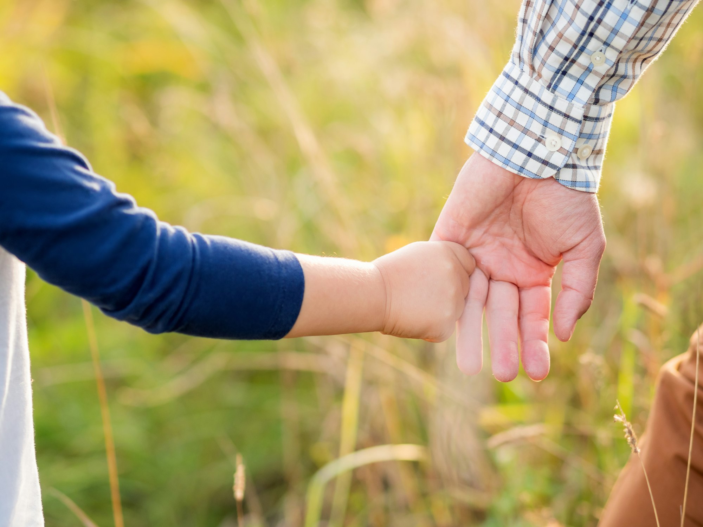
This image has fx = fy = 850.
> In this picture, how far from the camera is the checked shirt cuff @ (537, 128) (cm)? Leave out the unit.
66.6
